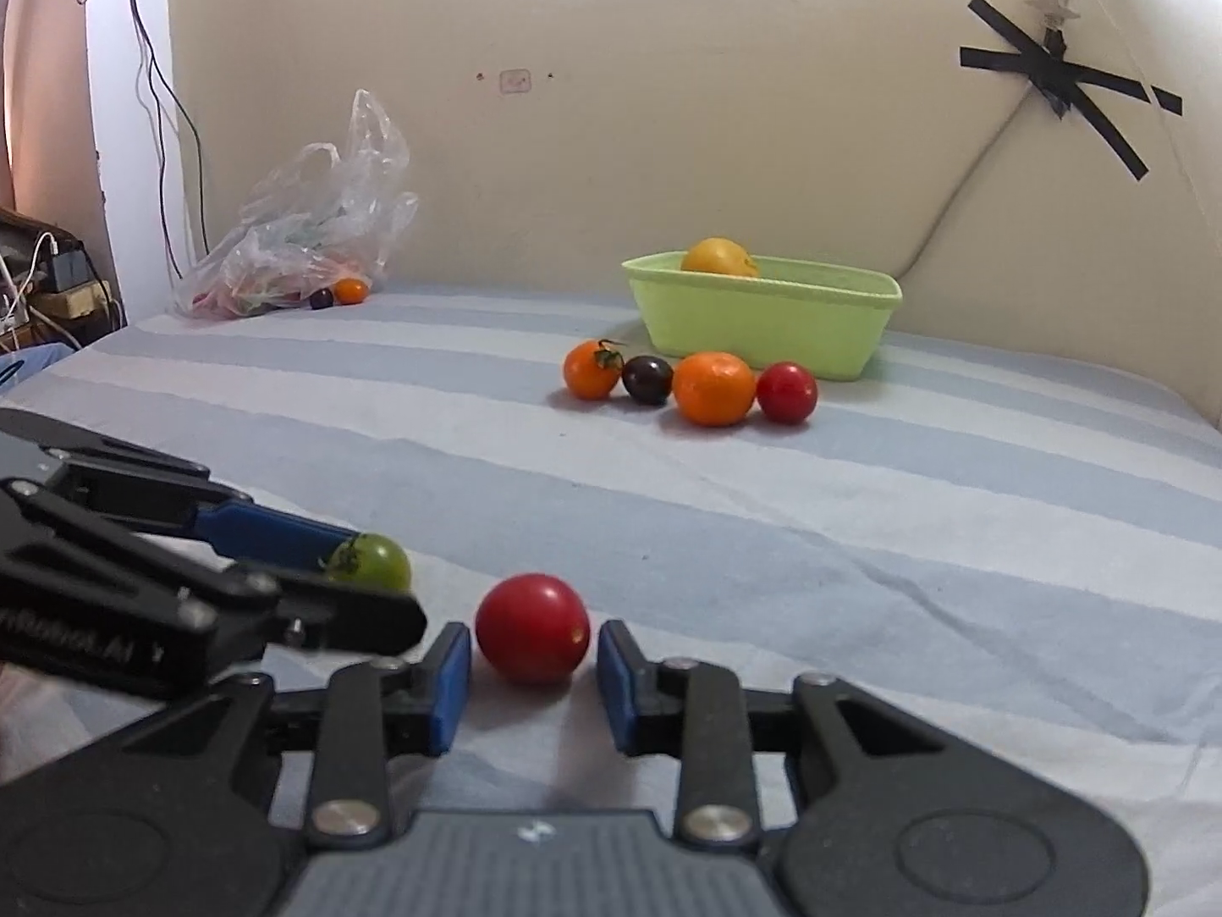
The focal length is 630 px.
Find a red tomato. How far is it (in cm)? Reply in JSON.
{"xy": [533, 628], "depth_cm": 14.1}
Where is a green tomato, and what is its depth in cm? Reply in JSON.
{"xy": [372, 562], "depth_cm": 17.6}
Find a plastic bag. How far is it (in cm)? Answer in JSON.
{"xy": [300, 223], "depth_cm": 58.8}
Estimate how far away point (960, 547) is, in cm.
18.7
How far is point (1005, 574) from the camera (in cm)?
17.0
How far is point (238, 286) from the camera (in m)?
0.565
